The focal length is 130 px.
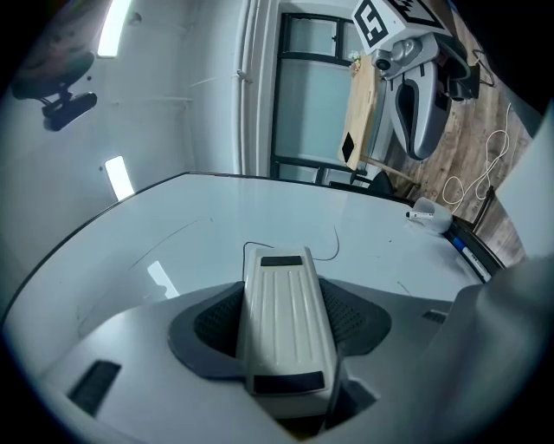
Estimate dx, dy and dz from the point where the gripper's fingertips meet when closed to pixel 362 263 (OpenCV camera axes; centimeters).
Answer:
(9.5, 0.0, 3.2)

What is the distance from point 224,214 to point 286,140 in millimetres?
2258

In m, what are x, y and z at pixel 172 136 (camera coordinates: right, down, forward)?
(-1.637, -1.283, 1.467)

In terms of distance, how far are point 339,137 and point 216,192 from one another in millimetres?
2273

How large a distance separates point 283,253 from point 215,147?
2.28m

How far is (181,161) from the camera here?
5.888 ft

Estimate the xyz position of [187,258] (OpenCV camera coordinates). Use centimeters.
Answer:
(-10.3, 4.4, 12.6)

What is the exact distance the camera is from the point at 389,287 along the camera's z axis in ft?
0.36

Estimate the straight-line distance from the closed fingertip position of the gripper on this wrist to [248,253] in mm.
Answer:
57

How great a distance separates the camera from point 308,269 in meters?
0.10

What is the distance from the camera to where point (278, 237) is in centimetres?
17.4

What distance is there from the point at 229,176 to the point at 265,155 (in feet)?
6.00

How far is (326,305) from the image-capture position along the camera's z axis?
0.242ft

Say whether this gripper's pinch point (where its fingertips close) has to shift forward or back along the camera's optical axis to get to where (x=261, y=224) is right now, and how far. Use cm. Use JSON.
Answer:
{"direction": "forward", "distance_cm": 8.7}

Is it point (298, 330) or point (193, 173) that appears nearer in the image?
point (298, 330)

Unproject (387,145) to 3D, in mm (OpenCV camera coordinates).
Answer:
(1673, -1155, 1504)

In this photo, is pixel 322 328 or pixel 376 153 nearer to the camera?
pixel 322 328

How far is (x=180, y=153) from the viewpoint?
1.72m

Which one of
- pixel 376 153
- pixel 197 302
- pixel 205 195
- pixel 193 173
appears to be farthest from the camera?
pixel 376 153

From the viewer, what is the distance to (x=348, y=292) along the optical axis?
0.209 feet

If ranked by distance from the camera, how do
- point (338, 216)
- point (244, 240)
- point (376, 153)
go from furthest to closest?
1. point (376, 153)
2. point (338, 216)
3. point (244, 240)

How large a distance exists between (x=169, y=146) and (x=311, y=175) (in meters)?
2.43

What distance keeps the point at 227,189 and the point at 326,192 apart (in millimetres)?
266

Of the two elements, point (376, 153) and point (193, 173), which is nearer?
point (193, 173)

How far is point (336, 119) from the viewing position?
1644 mm

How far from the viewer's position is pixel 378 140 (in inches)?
64.88

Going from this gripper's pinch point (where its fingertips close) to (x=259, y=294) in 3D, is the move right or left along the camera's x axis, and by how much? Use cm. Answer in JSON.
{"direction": "left", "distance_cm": 2.1}
